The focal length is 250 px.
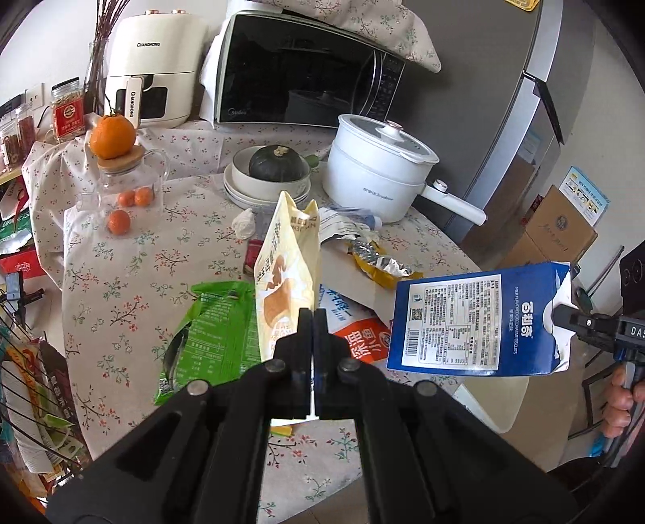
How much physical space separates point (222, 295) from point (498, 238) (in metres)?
1.240

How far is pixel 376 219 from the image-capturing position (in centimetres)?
45.8

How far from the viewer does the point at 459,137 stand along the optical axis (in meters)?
0.568

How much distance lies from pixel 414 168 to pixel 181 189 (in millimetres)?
461

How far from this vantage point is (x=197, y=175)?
0.511m

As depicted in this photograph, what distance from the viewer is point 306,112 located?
1.695 feet

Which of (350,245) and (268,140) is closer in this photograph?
(350,245)

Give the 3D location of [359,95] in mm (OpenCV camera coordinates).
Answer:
(120, -401, 530)

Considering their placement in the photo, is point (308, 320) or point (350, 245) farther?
point (350, 245)

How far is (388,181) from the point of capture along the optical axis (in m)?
0.439

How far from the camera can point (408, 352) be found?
0.207 metres

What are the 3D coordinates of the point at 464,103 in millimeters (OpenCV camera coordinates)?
(436, -429, 514)

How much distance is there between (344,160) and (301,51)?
0.847 feet

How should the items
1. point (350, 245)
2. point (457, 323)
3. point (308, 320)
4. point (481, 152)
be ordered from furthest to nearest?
point (481, 152), point (350, 245), point (457, 323), point (308, 320)

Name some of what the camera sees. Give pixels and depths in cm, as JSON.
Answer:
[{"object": "crumpled tissue", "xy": [244, 224], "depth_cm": 38.2}, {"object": "yellow foil wrapper", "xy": [379, 262], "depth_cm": 33.7}, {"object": "orange-and-white packet", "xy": [358, 331], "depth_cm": 26.9}, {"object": "floral tablecloth", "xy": [120, 274], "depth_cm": 28.0}, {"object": "green wrapper", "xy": [213, 335], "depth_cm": 25.2}, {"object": "white pot", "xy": [380, 169], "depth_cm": 42.9}]

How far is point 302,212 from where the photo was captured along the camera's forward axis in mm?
166

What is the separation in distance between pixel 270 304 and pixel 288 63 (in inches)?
19.11

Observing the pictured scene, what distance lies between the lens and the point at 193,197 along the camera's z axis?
1.423ft
